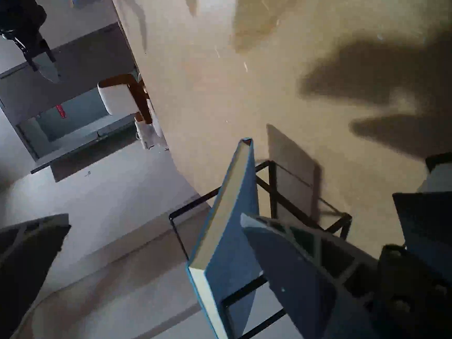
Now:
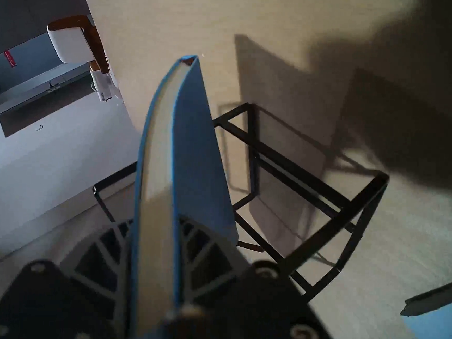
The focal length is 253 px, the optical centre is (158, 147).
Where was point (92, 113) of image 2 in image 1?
[136, 160]
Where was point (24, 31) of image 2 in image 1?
[76, 88]
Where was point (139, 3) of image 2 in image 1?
[188, 86]
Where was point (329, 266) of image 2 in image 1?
hidden
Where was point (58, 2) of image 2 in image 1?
[106, 62]
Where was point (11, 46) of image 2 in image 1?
[64, 100]
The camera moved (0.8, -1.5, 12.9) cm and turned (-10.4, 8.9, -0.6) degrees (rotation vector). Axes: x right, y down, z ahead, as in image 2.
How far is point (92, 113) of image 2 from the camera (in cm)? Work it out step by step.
In image 1: (136, 160)
Lens distortion: small
Corrected for the turn = (136, 160) rotated by (10.4, -8.9, 0.6) degrees = (95, 113)
Disparity in x = 95 - 92 = 3 px, too small to triangulate
Depth by eye ≈ 294.6 cm
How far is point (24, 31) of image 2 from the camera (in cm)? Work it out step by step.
In image 1: (76, 88)
Lens distortion: too large to triangulate
Depth by eye ≈ 322.0 cm
